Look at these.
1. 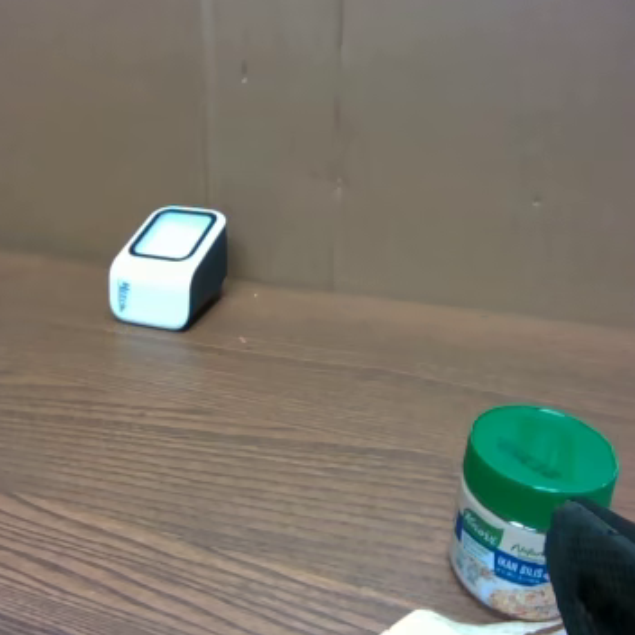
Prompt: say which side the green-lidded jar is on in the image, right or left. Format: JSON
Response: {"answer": "right"}

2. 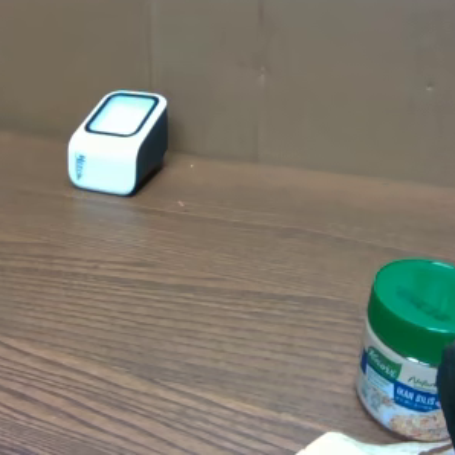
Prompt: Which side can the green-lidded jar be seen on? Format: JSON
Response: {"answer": "right"}

